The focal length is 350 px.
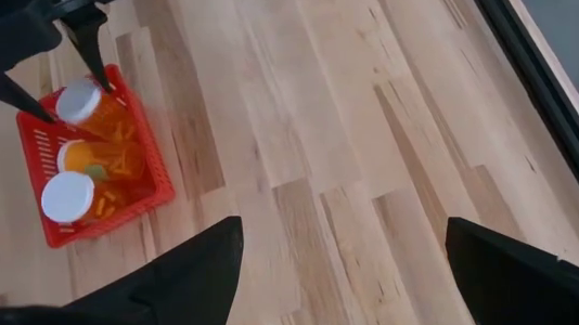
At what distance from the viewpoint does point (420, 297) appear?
11.96 inches

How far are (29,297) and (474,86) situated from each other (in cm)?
50.5

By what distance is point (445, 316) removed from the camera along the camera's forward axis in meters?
0.295

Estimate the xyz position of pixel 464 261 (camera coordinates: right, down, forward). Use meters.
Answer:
(0.048, 0.027, 0.092)

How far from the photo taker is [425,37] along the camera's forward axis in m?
0.372

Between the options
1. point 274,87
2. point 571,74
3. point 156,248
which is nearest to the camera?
point 156,248

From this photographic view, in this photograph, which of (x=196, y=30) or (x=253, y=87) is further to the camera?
(x=196, y=30)

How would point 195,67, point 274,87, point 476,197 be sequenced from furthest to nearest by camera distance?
point 195,67 → point 274,87 → point 476,197

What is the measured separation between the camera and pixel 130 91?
0.370 metres

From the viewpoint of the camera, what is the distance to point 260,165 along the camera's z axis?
368 millimetres

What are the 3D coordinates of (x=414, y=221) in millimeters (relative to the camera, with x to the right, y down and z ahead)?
(118, 56, 322)

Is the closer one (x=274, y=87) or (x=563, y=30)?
(x=274, y=87)

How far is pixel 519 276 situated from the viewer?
0.071m

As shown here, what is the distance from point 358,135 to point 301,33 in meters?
0.141

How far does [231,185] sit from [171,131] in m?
0.096

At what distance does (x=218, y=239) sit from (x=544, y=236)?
1.072 ft

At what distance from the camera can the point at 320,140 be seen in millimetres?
363

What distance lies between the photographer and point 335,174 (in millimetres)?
350

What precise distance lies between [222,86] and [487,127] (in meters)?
0.282

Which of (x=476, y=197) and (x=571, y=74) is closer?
(x=476, y=197)

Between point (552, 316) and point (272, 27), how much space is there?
1.320 feet

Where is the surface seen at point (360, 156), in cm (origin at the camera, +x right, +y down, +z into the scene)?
(7.2, -0.6, 35.0)

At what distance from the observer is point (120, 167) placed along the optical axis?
1.184ft
